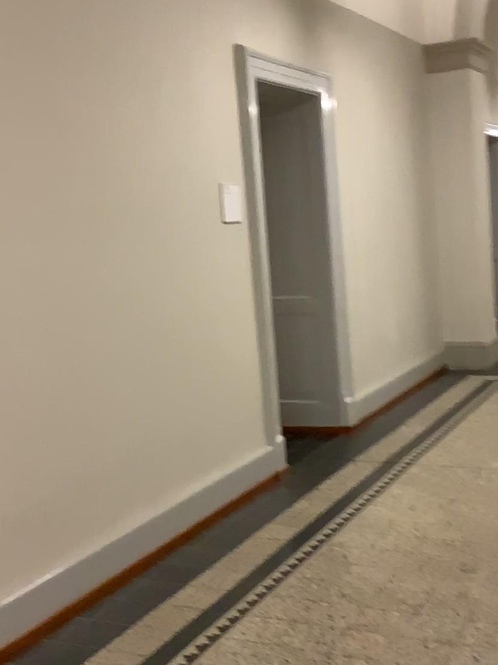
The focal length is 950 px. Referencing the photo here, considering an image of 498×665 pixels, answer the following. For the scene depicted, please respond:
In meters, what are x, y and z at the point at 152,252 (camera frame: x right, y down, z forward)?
(-0.47, -0.38, 4.58)

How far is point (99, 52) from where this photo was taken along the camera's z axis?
4220 mm

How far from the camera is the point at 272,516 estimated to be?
483cm

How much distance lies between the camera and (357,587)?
3.82 m

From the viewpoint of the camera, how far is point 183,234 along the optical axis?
4832 millimetres

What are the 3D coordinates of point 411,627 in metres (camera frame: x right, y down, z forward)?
(0.58, 1.06, 3.42)

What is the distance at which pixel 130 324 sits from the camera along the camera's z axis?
14.5ft

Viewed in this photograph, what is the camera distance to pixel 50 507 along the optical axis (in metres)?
3.89

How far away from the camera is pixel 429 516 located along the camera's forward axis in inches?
181

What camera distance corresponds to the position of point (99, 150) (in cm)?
421

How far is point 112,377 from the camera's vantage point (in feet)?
14.1

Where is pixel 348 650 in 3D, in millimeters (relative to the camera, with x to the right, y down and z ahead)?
(345, 1093, 3295)
